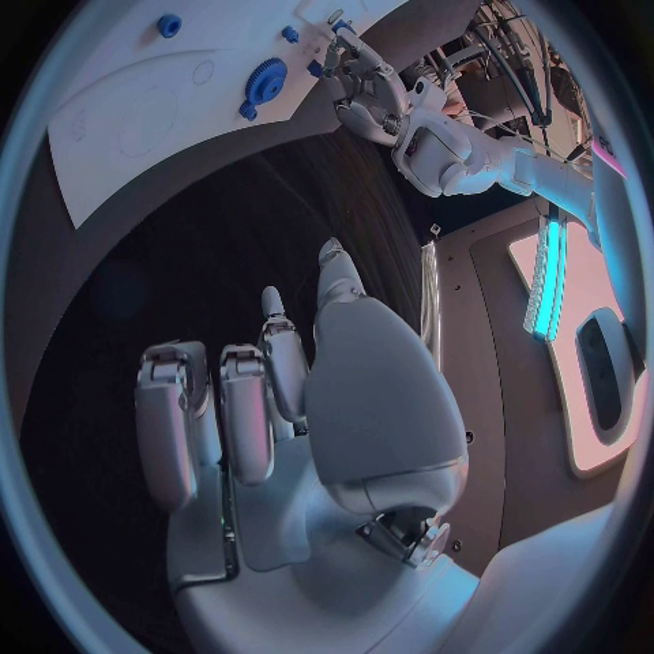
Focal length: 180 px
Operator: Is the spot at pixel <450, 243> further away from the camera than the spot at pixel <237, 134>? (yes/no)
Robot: Yes
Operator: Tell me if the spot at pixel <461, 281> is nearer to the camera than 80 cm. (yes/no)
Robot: No
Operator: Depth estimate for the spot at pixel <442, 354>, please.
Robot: Around 155 cm
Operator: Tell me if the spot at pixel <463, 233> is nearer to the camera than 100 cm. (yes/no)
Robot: No
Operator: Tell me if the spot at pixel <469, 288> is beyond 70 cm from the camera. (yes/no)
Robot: Yes
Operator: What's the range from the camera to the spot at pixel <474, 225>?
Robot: Around 204 cm
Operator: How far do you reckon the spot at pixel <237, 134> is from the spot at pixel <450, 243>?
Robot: Around 309 cm
